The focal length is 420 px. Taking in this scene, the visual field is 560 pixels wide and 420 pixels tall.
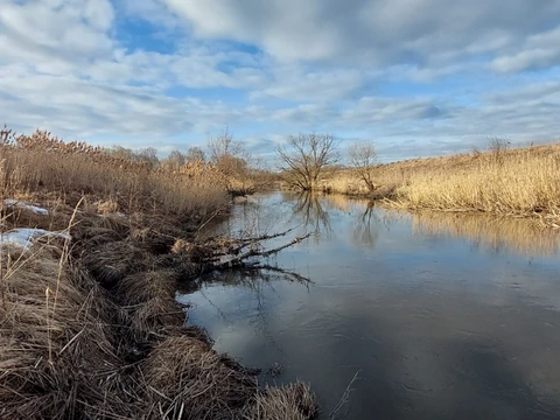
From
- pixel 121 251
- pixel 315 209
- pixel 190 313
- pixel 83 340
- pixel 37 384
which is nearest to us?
pixel 37 384

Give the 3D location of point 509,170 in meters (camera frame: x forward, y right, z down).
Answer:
(12.46, 6.87, -1.17)

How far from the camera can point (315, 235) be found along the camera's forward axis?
1021 cm

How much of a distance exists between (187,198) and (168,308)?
8446mm

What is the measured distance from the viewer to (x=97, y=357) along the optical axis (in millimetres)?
3107

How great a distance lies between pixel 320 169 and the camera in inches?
1165

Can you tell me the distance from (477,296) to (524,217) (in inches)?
297

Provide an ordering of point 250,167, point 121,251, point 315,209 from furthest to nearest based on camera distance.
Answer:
point 250,167 → point 315,209 → point 121,251

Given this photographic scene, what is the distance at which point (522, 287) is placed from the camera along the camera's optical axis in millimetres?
5192

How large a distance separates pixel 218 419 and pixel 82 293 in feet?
7.65

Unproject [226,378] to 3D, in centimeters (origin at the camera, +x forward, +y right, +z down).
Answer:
(305, -38, 122)

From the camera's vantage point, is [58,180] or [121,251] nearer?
[121,251]

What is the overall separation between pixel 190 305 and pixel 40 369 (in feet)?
9.02

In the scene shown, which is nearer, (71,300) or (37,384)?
(37,384)

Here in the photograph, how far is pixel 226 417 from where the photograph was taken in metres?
2.66

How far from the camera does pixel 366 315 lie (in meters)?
4.48

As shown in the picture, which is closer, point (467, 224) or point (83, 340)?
point (83, 340)

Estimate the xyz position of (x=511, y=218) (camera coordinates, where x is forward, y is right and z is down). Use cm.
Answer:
(1122, 625, 23)

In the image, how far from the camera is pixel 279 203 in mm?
19753

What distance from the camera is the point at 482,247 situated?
766 centimetres

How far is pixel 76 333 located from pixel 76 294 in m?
0.84

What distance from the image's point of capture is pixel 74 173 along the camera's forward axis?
11.6 metres

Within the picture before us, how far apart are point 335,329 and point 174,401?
1967 mm
